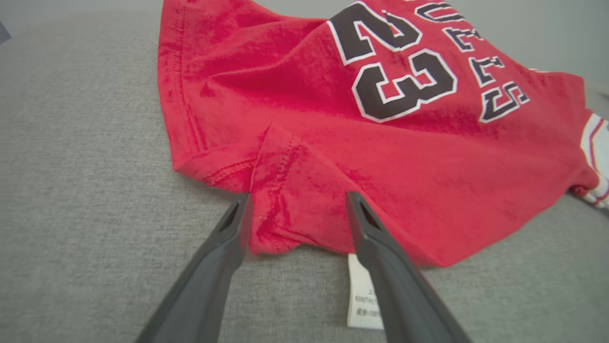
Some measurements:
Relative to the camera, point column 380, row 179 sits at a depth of 14.8 centimetres.
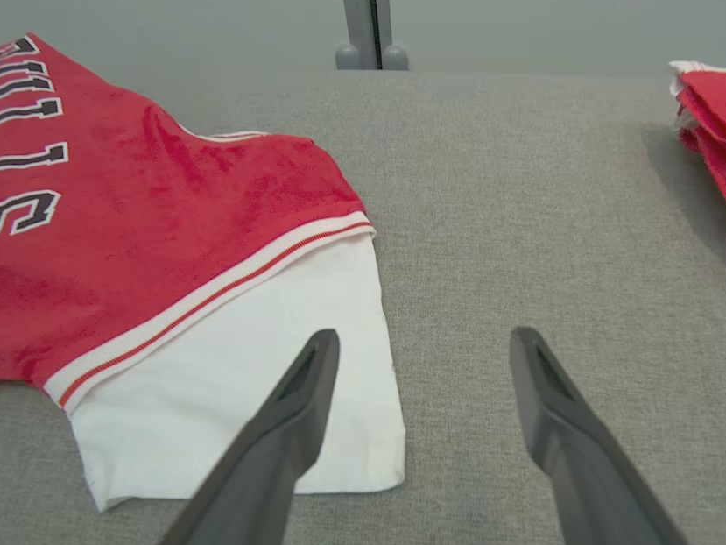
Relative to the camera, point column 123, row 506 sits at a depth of 17.3 centimetres.
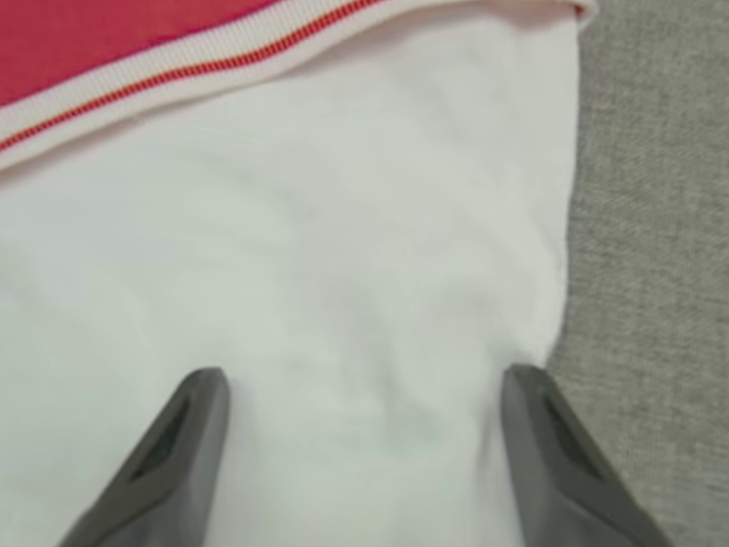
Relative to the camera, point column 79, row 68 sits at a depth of 12.9 centimetres.
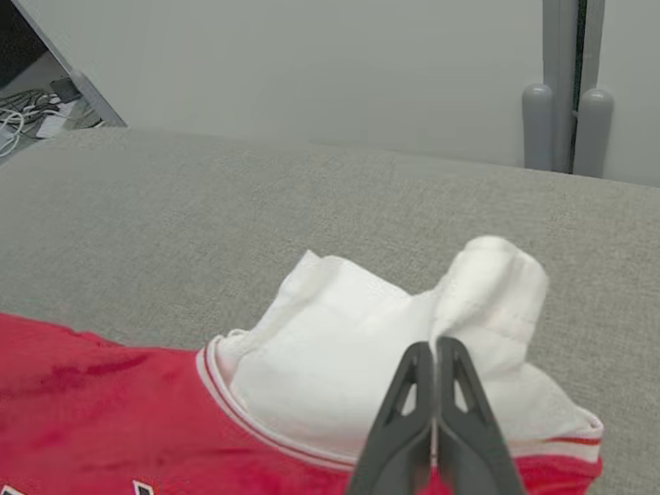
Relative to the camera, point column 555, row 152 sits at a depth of 60.6 centimetres.
